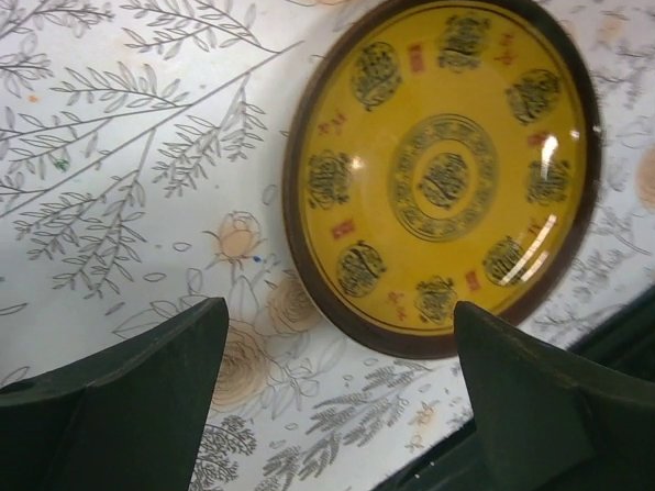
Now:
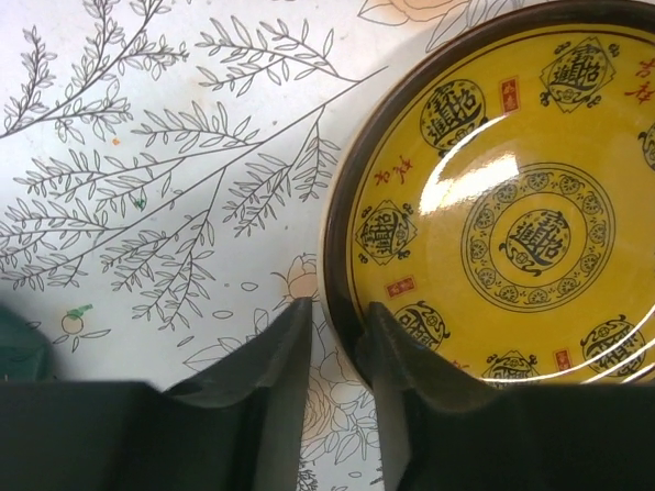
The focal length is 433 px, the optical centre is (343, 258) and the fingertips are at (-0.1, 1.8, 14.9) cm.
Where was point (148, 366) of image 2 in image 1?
[73, 339]
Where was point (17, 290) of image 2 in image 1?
out of view
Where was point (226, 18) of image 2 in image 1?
out of view
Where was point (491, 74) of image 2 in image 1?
[402, 39]
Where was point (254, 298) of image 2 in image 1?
[187, 258]
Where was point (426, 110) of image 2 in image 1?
[356, 68]
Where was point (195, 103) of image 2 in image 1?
[121, 64]
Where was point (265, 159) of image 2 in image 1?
[194, 121]
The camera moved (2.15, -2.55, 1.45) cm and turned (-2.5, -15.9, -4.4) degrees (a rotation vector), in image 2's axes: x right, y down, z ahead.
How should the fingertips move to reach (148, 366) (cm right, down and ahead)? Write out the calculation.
Match in image 1: (73, 339)
Lens distortion: small
Without the rotation = (73, 339) rotated by (2.5, 15.9, 4.4) degrees = (216, 297)
Disparity in y = 297 - 366 = -69 px
Pixels from centre = 297 - 258 = 39 px
Depth = (focal length * move down - pixels from centre * move ahead) / disparity = (433 * (-2.55) - 39 * 1.45) / (-69) = (-1104.15 - 56.55) / (-69) = -1160.7 / (-69) = 16.8 cm
Right of the camera = (x - centre x) * depth / focal length = (148 - 343) * 16.8 / 433 = -7.6 cm
Down from the camera = (y - centre y) * depth / focal length = (366 - 258) * 16.8 / 433 = 4.2 cm
From the fingertips = (right, down, depth) - fingertips = (-7.6, 4.2, 16.8) - (-0.1, 1.8, 14.9) = (-7.5, 2.4, 1.9) cm
Between the fingers? no
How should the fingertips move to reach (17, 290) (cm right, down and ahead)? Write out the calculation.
Match in image 1: out of view, so can't triangulate
Depth by eye ≈ 15.7 cm
Right of the camera ≈ -12.0 cm
Down from the camera ≈ 1.2 cm
From the fingertips = (right, down, depth) - fingertips = (-12.0, 1.2, 15.7) - (-0.1, 1.8, 14.9) = (-11.9, -0.6, 0.8) cm
Between the fingers? no
